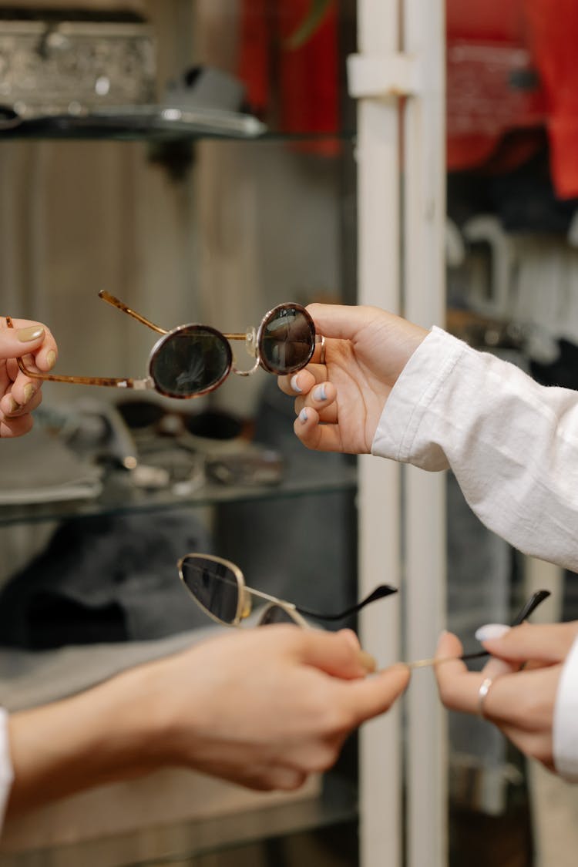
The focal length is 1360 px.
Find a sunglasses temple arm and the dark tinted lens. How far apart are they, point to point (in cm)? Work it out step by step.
Sunglasses temple arm: at (485, 653), depth ≈ 72.3 cm
Dark tinted lens: at (189, 361), depth ≈ 76.6 cm
Difference across the image ≈ 22.4 cm
Depth difference = 76.6 - 72.3 = 4.3 cm
Total distance = √(difference across the image² + depth difference²) = √(22.4² + 4.3²) = 22.8 cm
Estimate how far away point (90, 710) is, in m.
0.638
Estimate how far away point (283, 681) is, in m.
0.646
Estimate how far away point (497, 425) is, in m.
0.801
